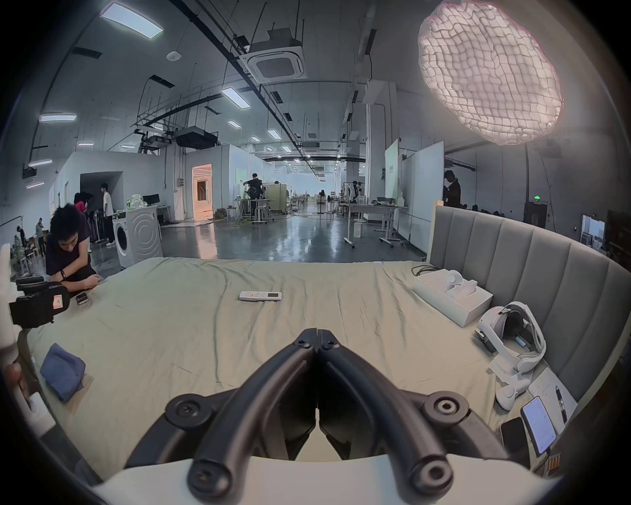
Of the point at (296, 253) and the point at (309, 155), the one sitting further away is the point at (309, 155).
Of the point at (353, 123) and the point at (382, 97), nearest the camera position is the point at (382, 97).
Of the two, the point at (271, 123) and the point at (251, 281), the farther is the point at (271, 123).
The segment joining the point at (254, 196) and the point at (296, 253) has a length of 403 centimeters.
